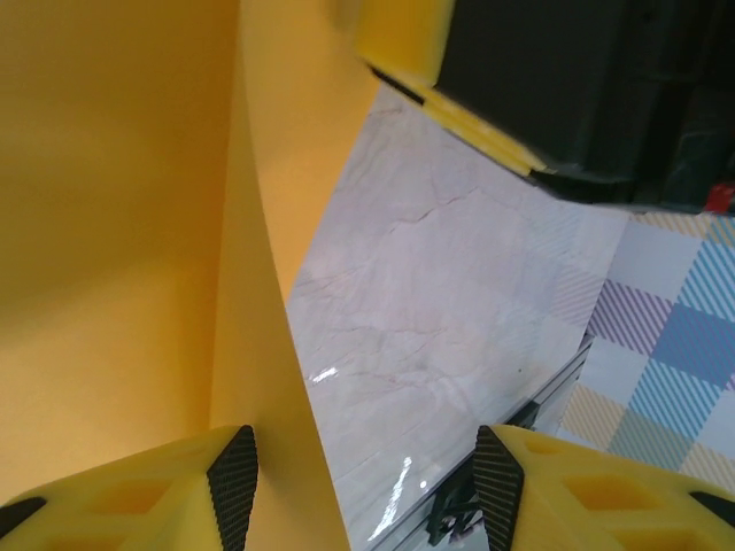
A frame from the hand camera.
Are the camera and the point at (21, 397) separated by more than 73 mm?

Yep.

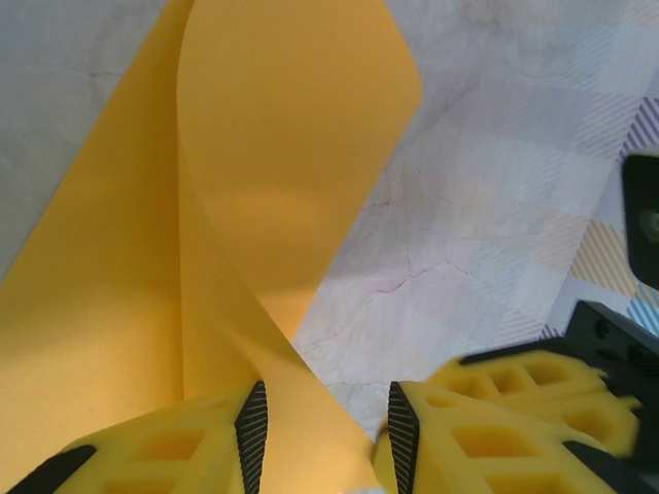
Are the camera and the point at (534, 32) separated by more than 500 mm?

Nope.

